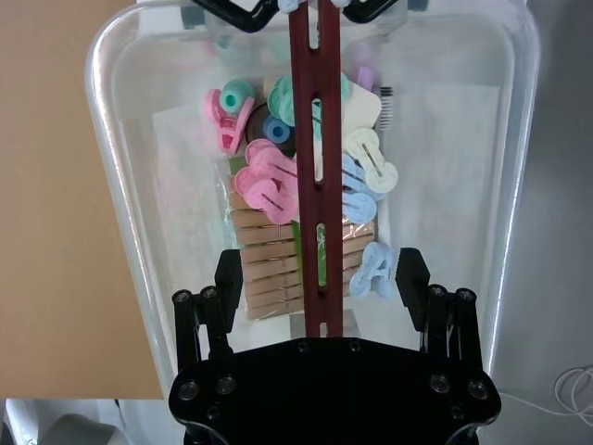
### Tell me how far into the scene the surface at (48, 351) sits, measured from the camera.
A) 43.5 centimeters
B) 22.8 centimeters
A

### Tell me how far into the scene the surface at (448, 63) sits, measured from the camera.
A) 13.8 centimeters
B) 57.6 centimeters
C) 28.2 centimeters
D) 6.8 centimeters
C

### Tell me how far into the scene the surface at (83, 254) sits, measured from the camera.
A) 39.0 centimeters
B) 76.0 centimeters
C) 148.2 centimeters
A

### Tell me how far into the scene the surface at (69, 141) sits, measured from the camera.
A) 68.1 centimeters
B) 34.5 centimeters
B

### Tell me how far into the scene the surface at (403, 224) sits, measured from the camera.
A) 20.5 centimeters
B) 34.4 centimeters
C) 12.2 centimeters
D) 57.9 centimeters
B

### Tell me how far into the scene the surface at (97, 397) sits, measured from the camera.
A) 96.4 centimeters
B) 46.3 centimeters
B

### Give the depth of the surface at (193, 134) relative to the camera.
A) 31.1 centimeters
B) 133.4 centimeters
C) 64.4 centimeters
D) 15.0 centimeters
A

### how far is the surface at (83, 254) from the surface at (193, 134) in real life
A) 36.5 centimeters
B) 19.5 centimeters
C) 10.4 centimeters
B

